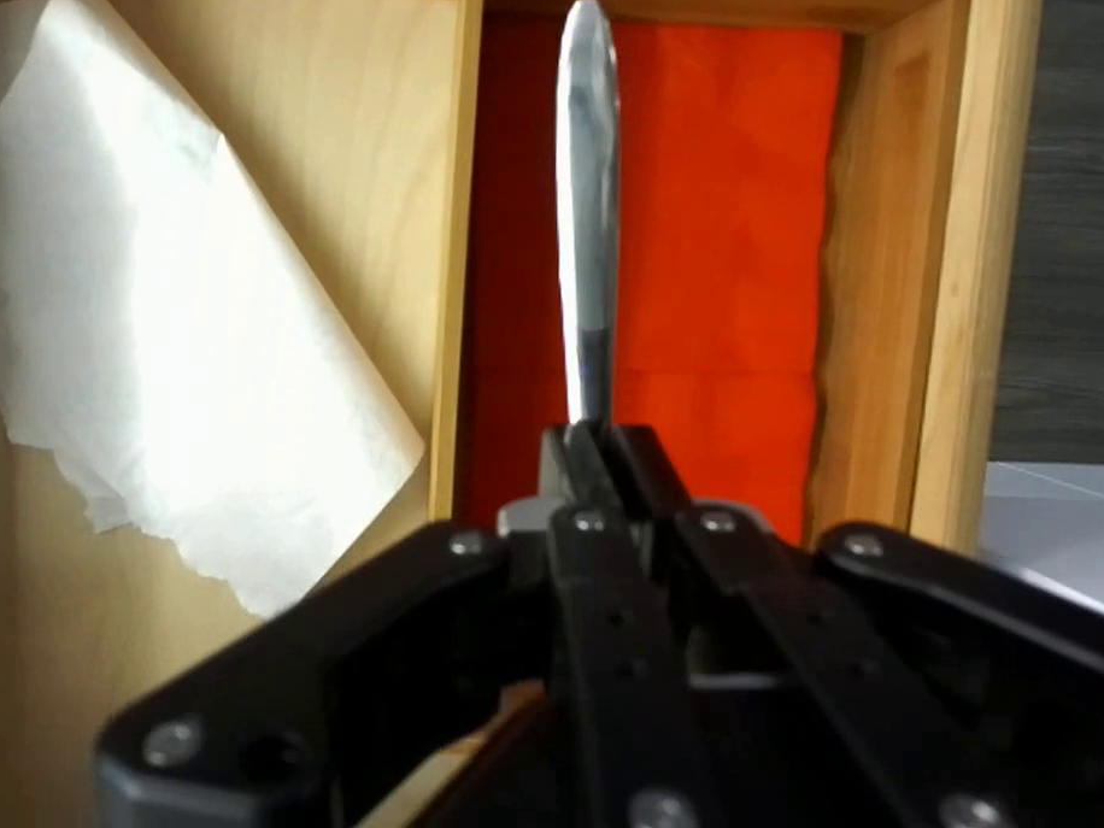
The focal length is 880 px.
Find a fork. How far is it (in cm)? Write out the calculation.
Pixel: (587, 188)
Opposite edges: (557, 210), (618, 210)
Size in the image = 618 - 557 = 61 px
Actual size ≈ 1.2 cm
Depth = focal length × actual size / size in the image = 880 × 1.2 / 61 = 17.3 cm
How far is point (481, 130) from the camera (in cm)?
31.8
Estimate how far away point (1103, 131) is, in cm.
106.3
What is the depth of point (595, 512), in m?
0.129
